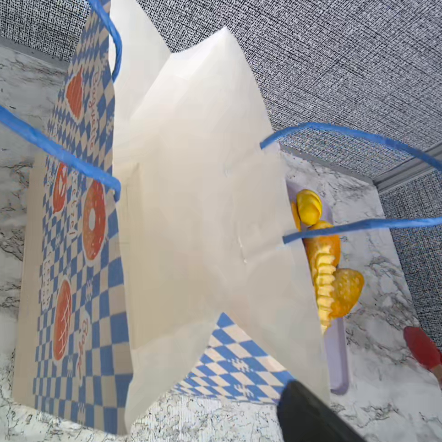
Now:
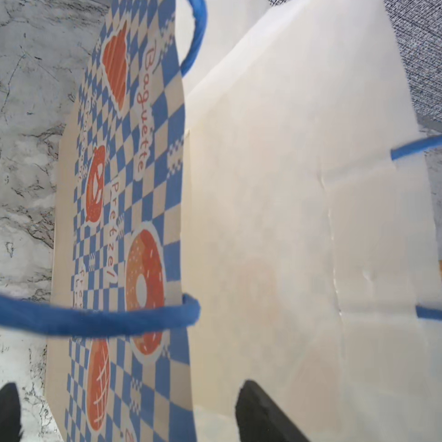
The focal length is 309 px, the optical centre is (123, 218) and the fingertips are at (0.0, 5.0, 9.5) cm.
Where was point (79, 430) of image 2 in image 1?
[46, 377]
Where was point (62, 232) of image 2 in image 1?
[31, 242]
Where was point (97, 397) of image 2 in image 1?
[61, 334]
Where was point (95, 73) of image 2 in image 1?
[60, 106]
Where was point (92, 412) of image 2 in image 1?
[57, 348]
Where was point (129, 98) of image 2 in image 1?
[84, 109]
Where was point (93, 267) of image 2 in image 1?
[59, 243]
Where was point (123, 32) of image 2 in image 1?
[80, 72]
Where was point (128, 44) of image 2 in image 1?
[83, 77]
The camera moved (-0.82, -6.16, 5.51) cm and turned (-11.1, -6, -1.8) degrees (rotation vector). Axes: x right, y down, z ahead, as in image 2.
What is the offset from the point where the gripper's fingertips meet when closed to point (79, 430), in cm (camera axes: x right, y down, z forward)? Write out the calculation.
Same point in image 1: (46, 377)
Lens distortion: small
Without the rotation = (46, 377) rotated by (11.1, 6, 1.8) degrees = (80, 303)
Shift in y = 303 - 430 = -127 px
Pixels from centre = 303 - 218 = 85 px
Depth = (focal length * move down - pixels from centre * move ahead) / shift = (309 * (-6.16) - 85 * 5.51) / (-127) = (-1903.44 - 468.35) / (-127) = -2371.79 / (-127) = 18.7 cm
Right of the camera ~ -2.6 cm
Down from the camera ~ 12.1 cm
Offset = (right, down, depth) - fingertips = (-2.6, 12.1, 18.7) - (0.0, 5.0, 9.5) = (-2.6, 7.1, 9.2) cm
Would the fingertips close on that exact spot? no
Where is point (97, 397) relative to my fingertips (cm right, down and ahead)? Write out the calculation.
Same point in image 1: (61, 334)
Lens distortion: small
Without the rotation = (61, 334) rotated by (11.1, 6, 1.8) degrees = (94, 267)
Shift in y = 267 - 397 = -130 px
Pixels from centre = 267 - 218 = 49 px
Depth = (focal length * move down - pixels from centre * move ahead) / shift = (309 * (-6.16) - 49 * 5.51) / (-130) = (-1903.44 - 269.99) / (-130) = -2173.43 / (-130) = 16.7 cm
Right of the camera ~ -1.4 cm
Down from the camera ~ 9.1 cm
Offset = (right, down, depth) - fingertips = (-1.4, 9.1, 16.7) - (0.0, 5.0, 9.5) = (-1.4, 4.1, 7.2) cm
Would the fingertips close on that exact spot? no
